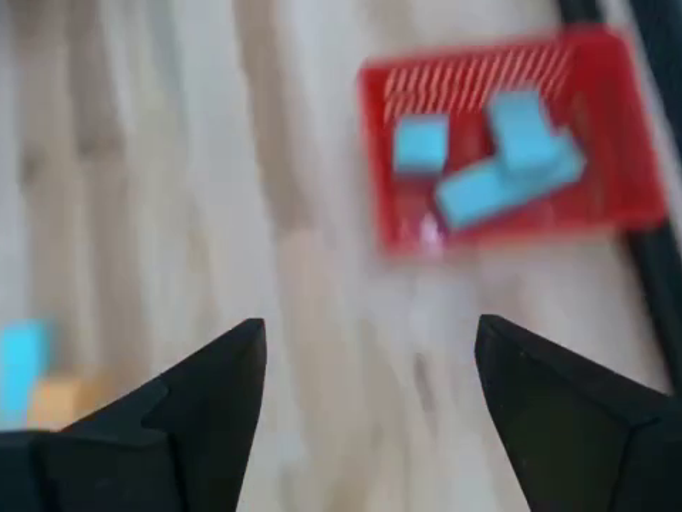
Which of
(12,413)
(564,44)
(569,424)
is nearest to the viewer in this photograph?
(569,424)

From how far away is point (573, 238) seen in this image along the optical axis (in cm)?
29.4

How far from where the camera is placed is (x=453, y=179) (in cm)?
28.4

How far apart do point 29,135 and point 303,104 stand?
204 mm

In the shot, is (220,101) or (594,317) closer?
(594,317)

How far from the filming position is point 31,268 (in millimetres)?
313

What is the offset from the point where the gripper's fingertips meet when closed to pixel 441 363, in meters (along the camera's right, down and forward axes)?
(0.055, 0.048, 0.178)

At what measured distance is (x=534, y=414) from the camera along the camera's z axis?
81mm

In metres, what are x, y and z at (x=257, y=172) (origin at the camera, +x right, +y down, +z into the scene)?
(-0.057, -0.057, 0.313)

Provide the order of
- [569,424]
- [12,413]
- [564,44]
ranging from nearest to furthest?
[569,424] → [564,44] → [12,413]

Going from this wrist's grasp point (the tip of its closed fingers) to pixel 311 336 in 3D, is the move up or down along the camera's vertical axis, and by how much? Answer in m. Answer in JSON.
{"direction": "down", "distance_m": 0.032}

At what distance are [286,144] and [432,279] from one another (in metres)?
0.134

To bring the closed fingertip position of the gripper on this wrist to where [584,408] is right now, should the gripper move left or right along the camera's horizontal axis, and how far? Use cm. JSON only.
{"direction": "right", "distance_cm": 2.8}

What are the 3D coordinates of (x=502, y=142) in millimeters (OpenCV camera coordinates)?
(97, -68, 278)

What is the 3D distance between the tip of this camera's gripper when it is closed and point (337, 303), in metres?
0.188

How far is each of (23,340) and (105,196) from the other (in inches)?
4.27

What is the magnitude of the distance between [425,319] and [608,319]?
0.112 m

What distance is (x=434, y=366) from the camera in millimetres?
287

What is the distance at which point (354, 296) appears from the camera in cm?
29.7

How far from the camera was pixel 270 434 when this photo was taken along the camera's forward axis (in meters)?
0.287

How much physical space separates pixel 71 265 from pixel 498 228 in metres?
0.288

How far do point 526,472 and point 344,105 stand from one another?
0.274 meters

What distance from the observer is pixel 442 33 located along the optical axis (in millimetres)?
320

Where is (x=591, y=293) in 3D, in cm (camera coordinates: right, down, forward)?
(15.6, 2.3, 28.7)

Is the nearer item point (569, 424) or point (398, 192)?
point (569, 424)

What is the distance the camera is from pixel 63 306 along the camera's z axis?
308mm
